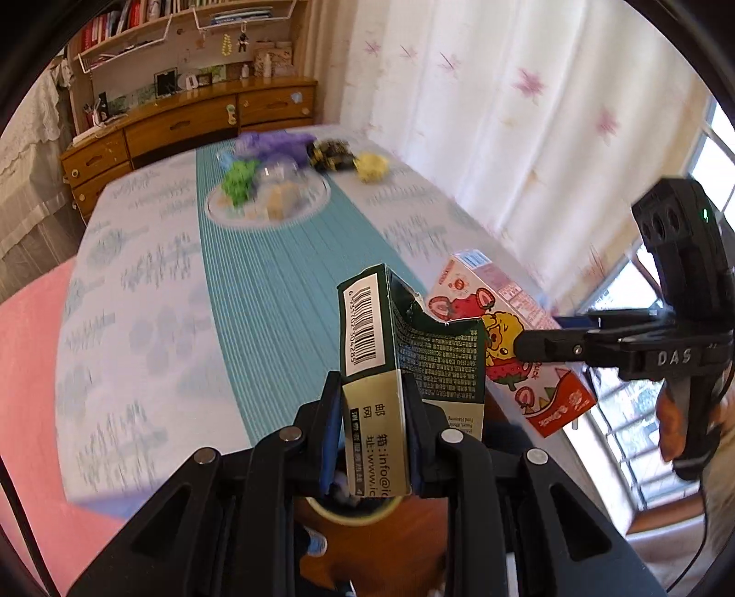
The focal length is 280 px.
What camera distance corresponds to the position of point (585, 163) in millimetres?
288

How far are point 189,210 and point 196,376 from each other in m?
0.287

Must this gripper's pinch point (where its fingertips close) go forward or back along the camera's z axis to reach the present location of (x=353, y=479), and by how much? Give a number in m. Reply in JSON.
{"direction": "back", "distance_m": 0.036}

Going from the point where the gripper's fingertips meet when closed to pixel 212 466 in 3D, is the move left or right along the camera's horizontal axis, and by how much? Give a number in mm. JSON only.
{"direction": "left", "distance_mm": 42}

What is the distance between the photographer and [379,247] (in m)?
0.355

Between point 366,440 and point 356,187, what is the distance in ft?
1.408

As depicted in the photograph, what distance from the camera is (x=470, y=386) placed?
140 millimetres

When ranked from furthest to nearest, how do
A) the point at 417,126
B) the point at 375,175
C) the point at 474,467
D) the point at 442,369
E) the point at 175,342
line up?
the point at 417,126 > the point at 375,175 > the point at 175,342 > the point at 442,369 > the point at 474,467

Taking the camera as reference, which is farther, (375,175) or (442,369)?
(375,175)

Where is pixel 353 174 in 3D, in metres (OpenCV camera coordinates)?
(-0.023, -0.245, 0.468)

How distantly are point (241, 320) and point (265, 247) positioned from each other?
109 millimetres

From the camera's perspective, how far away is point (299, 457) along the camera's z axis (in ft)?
0.236

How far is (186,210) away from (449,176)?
547 mm

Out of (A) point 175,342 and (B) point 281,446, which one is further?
(A) point 175,342

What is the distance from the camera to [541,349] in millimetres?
134

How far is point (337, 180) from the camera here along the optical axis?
44.8cm

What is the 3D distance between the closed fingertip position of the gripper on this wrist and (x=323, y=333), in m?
0.145

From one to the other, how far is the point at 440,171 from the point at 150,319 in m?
0.643

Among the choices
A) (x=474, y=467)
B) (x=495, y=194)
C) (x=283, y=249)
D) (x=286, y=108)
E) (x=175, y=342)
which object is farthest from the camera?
(x=286, y=108)

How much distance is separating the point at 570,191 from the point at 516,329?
35.5 cm

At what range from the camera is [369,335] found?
11.0 cm

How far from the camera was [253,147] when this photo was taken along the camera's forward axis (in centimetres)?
37.4

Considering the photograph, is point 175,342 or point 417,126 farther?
point 417,126

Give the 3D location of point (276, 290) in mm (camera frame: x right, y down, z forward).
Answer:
(-96, -21, 291)

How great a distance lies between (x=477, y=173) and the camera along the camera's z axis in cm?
50.8

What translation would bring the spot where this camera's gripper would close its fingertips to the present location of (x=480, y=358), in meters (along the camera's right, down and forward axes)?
(0.061, -0.009, 0.011)

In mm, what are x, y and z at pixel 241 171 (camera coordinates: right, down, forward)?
(-185, -206, 355)
